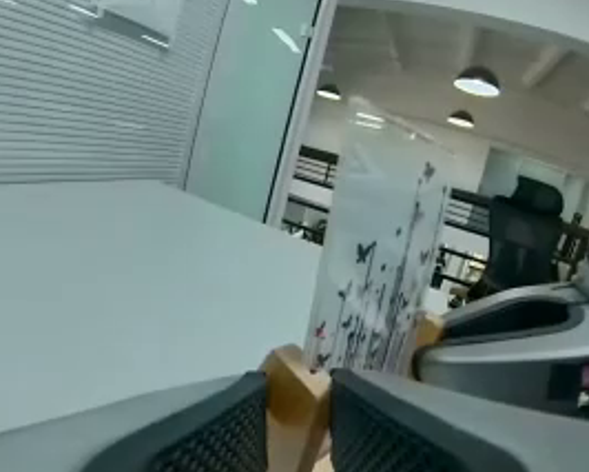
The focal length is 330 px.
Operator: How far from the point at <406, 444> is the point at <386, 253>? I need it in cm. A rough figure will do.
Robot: 7
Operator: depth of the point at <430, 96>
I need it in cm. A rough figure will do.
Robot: 441
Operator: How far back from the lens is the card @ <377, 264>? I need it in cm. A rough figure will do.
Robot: 12
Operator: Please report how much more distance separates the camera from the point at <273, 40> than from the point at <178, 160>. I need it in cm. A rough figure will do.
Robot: 39
